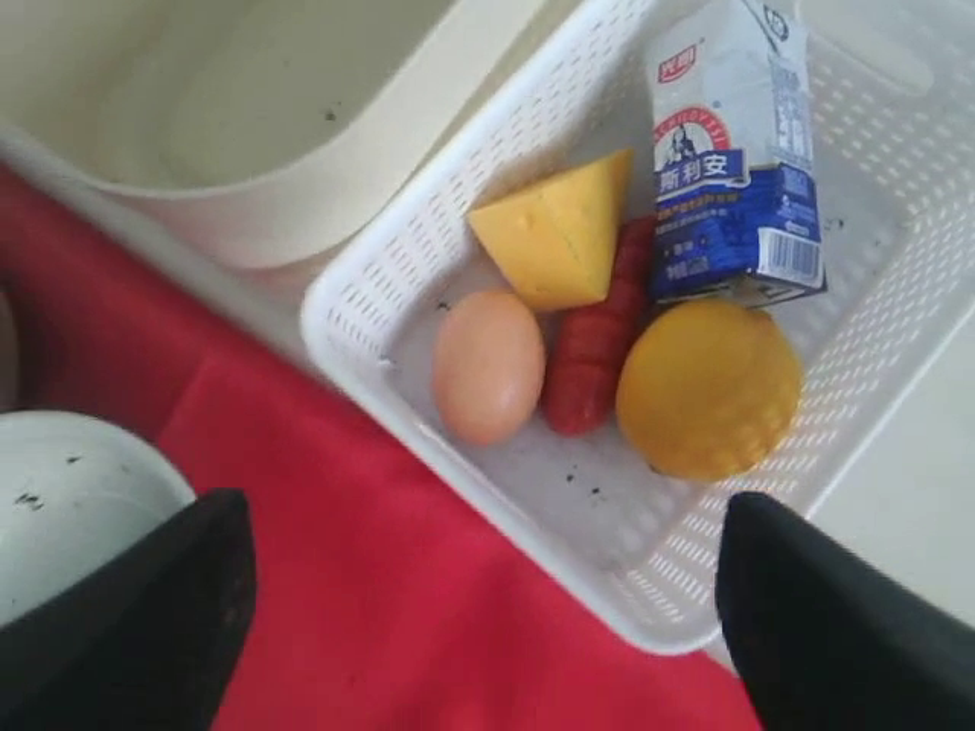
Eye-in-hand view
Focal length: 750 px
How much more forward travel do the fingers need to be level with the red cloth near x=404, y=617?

About 12.2 cm

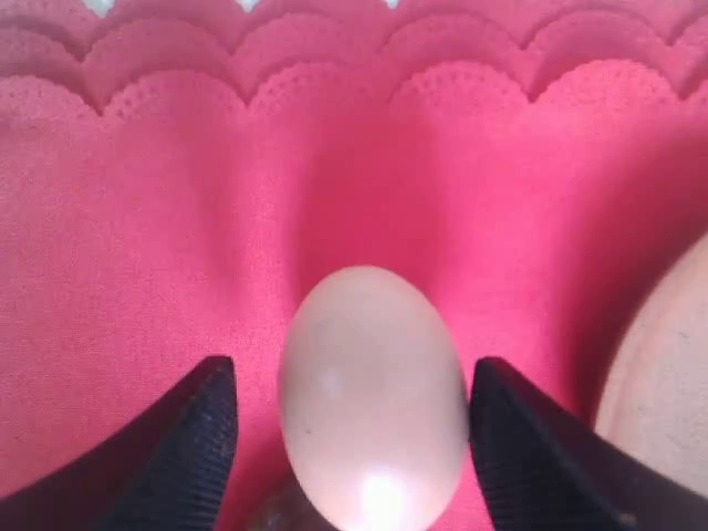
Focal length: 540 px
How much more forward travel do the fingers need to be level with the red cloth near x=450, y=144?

About 4.1 cm

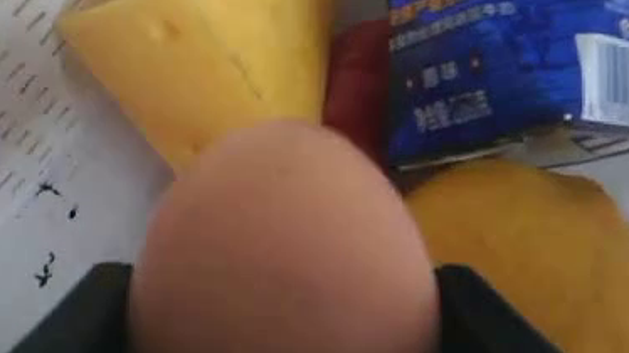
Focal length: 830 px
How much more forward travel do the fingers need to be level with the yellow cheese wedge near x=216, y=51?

About 4.9 cm

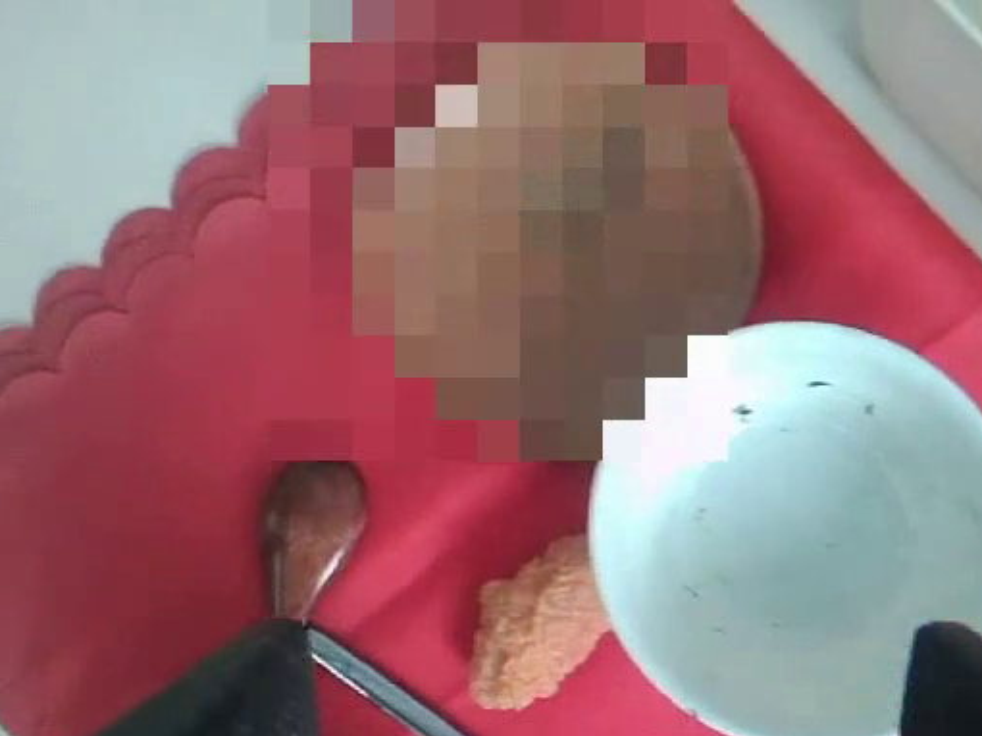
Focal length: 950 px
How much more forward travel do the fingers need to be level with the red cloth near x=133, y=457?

About 25.1 cm

